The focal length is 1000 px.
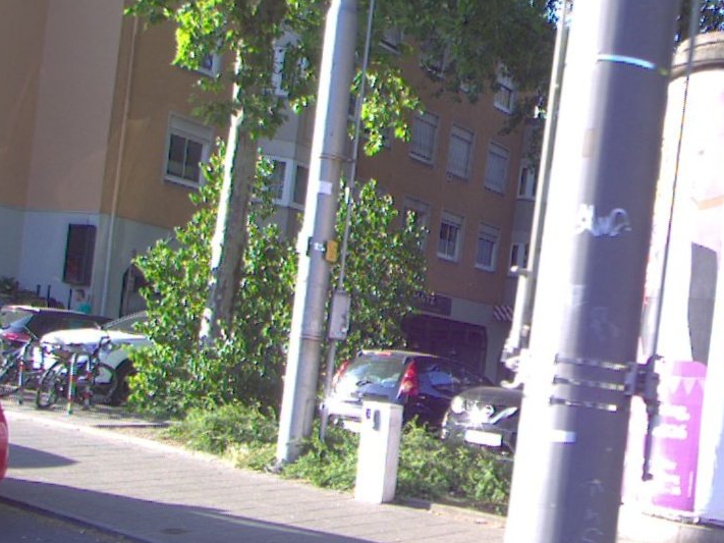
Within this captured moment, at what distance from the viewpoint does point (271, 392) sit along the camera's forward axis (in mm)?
15118

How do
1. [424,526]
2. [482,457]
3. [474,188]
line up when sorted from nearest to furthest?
[424,526] < [482,457] < [474,188]

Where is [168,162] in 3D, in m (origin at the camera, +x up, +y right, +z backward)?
(2.48, -4.56, -26.69)

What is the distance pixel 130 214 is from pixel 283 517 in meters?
18.3

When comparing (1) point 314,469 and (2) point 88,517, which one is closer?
(2) point 88,517

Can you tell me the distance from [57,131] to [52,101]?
0.79 metres

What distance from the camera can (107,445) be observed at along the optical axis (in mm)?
11956

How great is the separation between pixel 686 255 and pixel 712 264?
8.5 inches

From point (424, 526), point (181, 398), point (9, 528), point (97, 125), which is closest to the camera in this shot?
point (9, 528)

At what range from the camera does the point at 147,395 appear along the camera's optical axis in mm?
15532

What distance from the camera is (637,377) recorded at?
142 inches

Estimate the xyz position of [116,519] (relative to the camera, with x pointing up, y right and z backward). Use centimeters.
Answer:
(-181, -181, -793)

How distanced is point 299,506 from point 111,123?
18.1 meters

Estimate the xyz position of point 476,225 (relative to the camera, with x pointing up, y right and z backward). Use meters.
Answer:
(1.57, 4.06, -35.69)

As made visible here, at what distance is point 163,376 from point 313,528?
25.0 feet

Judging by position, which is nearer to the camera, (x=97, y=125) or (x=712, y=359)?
(x=712, y=359)

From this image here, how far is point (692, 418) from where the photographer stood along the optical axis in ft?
25.1

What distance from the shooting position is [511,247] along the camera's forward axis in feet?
122

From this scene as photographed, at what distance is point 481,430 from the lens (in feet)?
36.7

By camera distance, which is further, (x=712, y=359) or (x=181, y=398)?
(x=181, y=398)

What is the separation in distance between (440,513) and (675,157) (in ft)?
19.7

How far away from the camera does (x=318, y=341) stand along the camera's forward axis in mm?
10665

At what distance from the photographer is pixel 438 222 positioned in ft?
112
